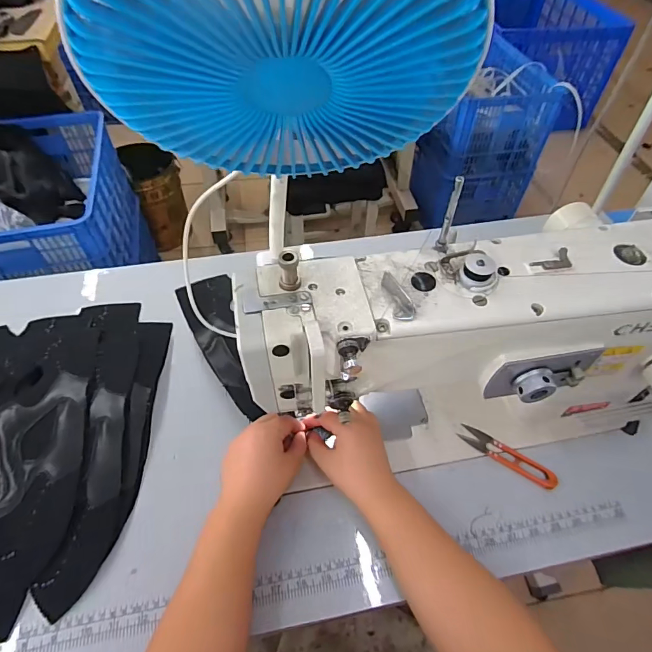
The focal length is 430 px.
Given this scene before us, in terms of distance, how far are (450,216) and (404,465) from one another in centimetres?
29.0

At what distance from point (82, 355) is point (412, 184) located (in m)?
1.629

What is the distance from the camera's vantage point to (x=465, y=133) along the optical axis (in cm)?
160.1

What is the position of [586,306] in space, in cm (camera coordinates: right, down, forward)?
(22.3, -1.6, 36.1)

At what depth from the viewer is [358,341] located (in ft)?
1.099

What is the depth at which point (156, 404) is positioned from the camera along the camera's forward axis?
0.539 meters

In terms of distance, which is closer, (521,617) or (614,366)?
(521,617)

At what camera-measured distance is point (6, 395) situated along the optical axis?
0.529 meters

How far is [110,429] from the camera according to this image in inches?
19.65

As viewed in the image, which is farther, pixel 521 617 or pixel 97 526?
pixel 97 526

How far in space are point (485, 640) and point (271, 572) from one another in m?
0.207

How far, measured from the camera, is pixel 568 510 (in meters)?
0.468

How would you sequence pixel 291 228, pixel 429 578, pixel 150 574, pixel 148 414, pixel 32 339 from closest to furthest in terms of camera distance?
pixel 429 578 → pixel 150 574 → pixel 148 414 → pixel 32 339 → pixel 291 228

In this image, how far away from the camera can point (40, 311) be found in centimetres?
68.6

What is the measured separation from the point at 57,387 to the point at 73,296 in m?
0.228

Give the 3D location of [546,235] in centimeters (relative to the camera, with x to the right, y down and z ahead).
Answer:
(20.9, -8.5, 40.2)

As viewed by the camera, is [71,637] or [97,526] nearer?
[71,637]

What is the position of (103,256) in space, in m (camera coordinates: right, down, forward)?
(-0.567, -0.176, 1.112)

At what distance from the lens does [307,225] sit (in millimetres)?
1822

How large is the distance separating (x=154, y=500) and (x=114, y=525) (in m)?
0.044

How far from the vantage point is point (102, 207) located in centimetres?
120.1

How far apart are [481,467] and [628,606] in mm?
940

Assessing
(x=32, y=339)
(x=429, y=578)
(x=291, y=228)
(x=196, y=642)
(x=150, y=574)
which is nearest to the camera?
(x=196, y=642)
